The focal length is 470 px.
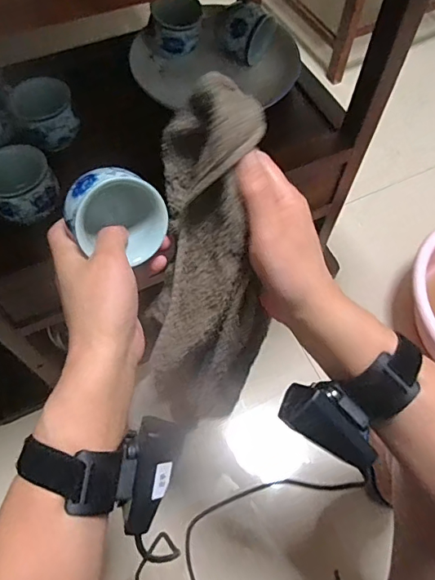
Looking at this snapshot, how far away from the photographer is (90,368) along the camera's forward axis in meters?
0.29

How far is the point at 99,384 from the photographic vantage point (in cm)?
29.4

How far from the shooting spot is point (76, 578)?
0.28 metres

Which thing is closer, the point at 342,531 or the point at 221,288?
the point at 221,288

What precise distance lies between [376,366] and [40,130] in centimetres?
40.8

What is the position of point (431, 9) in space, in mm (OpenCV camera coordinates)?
(602, -791, 1254)

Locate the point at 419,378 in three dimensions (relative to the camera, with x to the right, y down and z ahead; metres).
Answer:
(0.134, 0.058, 0.319)

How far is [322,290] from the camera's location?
0.32 metres

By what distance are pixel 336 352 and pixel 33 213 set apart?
321 mm

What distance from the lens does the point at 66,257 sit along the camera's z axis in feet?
1.05

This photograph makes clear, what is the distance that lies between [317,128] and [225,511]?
1.902ft

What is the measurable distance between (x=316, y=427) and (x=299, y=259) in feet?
0.38

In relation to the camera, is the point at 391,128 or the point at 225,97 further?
the point at 391,128

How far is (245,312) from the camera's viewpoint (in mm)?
371

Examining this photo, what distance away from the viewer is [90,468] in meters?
0.29

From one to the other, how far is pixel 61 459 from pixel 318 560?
87.6cm

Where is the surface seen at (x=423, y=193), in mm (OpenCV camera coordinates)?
(557, -264, 1253)

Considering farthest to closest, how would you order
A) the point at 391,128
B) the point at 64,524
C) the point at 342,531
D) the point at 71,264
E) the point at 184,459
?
the point at 391,128 > the point at 342,531 > the point at 184,459 > the point at 71,264 > the point at 64,524

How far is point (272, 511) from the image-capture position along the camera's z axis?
29.46 inches

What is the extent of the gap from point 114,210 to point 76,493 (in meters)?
0.19

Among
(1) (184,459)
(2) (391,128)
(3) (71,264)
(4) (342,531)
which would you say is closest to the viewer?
(3) (71,264)

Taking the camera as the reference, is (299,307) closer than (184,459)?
Yes

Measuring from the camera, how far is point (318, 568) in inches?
38.57
